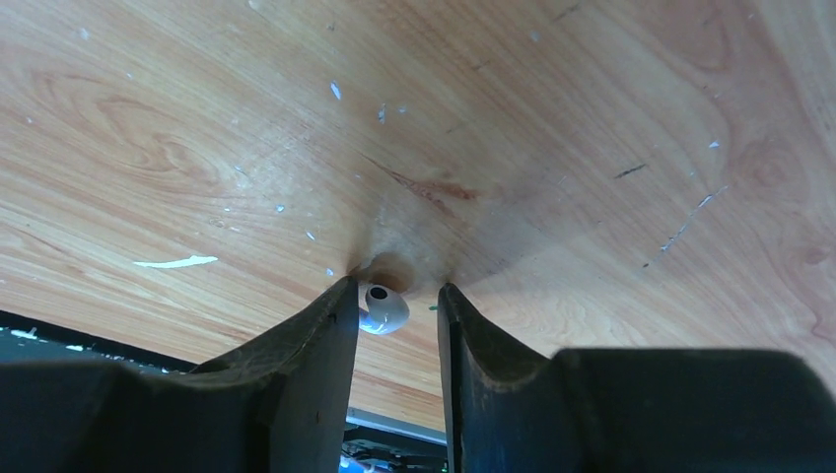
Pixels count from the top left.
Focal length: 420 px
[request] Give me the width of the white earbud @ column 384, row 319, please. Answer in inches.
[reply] 0.6 inches
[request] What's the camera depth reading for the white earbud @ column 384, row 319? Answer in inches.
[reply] 5.9 inches
